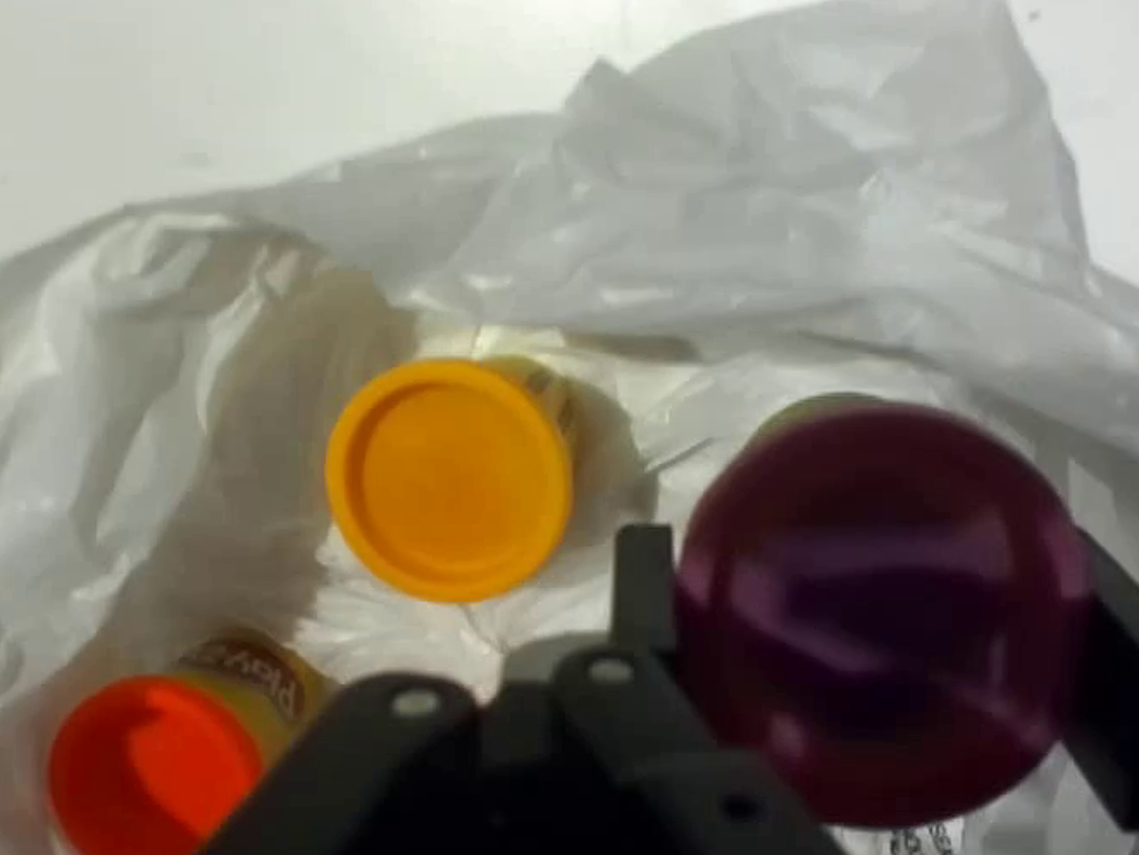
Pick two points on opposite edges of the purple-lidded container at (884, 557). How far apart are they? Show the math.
True size ≈ 5.1 cm
Edge pixels: (721, 476), (1052, 746)
Size in the image = √((1052 - 721)² + (746 - 476)²) = 427 px
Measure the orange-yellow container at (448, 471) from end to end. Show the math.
True size ≈ 5.0 cm
Edge pixels: (326, 480), (571, 480)
Size in the image = 571 - 326 = 245 px
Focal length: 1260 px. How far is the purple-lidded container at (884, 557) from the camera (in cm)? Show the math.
Depth = focal length · true size / size in the image = 1260 · 5.1 / 427 = 15.0 cm
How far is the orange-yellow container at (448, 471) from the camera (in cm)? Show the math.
Depth = focal length · true size / size in the image = 1260 · 5.0 / 245 = 25.7 cm
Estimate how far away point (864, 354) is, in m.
0.281
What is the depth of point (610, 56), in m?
0.286
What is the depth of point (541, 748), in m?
0.119
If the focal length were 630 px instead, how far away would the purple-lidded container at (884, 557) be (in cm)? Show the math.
Depth = focal length · true size / size in the image = 630 · 5.1 / 427 = 7.5 cm
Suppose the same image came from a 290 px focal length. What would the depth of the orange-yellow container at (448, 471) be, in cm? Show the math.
Depth = focal length · true size / size in the image = 290 · 5.0 / 245 = 5.9 cm
